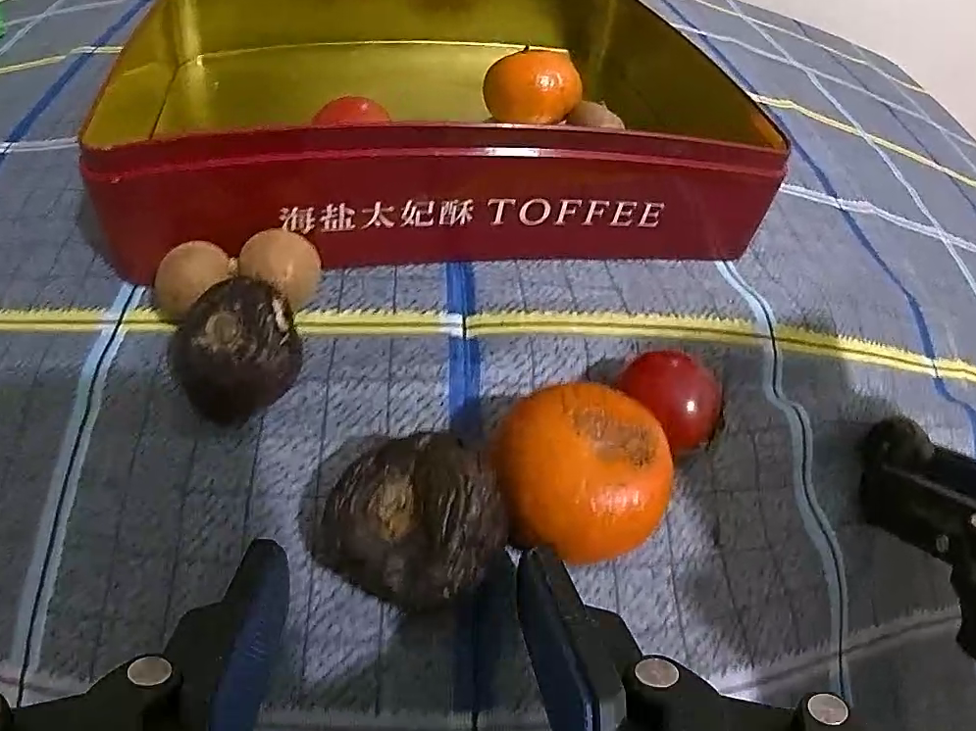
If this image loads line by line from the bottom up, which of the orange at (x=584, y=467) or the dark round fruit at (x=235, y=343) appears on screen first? the orange
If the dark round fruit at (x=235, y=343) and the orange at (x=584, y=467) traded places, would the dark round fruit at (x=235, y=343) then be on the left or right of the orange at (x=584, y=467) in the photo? right
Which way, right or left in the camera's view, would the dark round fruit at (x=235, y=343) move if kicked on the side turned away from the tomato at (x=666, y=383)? right
